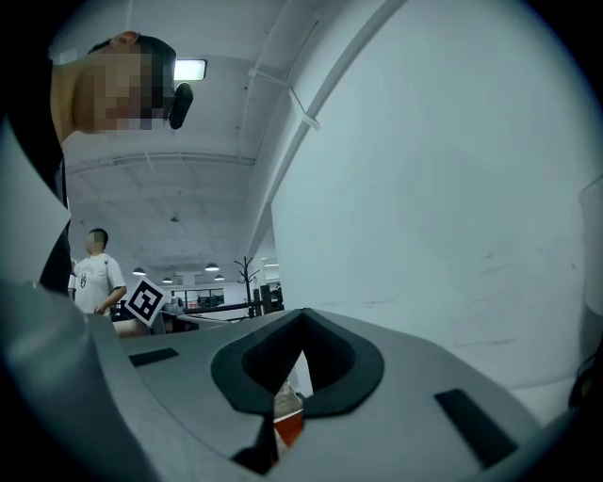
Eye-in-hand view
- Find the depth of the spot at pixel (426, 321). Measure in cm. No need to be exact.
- approx. 28 centimetres
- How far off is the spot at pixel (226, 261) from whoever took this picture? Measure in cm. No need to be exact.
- approx. 562 centimetres
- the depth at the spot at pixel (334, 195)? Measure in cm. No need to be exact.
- approx. 64 centimetres
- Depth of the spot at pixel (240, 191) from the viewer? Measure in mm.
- approx. 3125 millimetres
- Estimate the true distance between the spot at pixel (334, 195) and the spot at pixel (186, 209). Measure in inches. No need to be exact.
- approx. 161 inches
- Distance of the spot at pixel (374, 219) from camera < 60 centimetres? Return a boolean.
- true
